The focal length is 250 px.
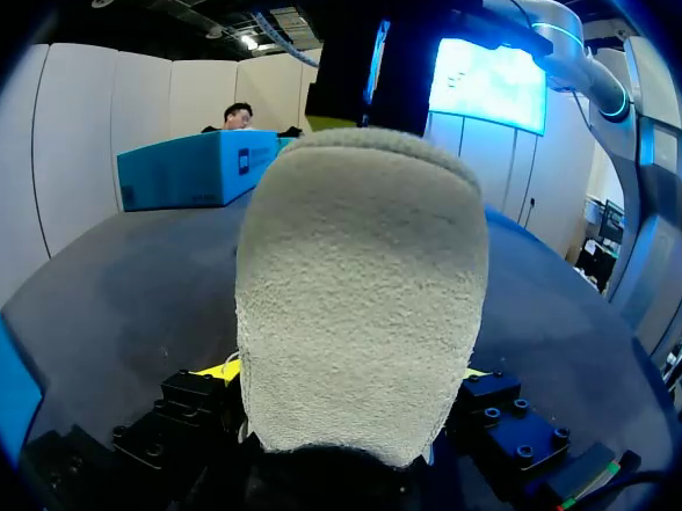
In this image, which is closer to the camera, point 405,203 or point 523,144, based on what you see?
point 405,203

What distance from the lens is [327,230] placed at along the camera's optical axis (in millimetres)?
50

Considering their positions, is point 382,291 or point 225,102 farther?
point 225,102

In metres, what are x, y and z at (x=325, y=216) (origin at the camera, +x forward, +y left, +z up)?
(0.050, 0.003, 0.008)

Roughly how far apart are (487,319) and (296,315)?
0.195 m

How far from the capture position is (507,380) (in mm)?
60

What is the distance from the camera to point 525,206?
6.279 feet

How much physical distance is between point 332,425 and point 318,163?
0.064m

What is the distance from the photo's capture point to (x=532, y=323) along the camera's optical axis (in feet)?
0.571

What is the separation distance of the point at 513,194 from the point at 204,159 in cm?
252.3

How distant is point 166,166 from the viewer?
14.30 inches

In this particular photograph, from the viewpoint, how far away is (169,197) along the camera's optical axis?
396 millimetres

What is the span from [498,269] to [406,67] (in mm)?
274

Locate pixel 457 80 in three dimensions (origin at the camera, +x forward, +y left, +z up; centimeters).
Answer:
(127.4, -82.2, 126.4)

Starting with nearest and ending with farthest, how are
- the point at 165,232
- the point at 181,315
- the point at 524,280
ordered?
the point at 181,315, the point at 524,280, the point at 165,232

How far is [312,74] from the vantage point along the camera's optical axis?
6.475 ft

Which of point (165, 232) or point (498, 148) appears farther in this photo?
point (498, 148)

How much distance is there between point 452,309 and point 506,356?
0.150 metres

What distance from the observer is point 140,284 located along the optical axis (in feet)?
0.613

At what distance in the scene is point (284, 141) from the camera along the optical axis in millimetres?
1665

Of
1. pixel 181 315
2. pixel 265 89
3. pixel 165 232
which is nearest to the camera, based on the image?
pixel 181 315

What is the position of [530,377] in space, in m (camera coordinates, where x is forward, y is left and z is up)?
(0.122, -0.139, -0.087)

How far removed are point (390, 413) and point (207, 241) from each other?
0.297m
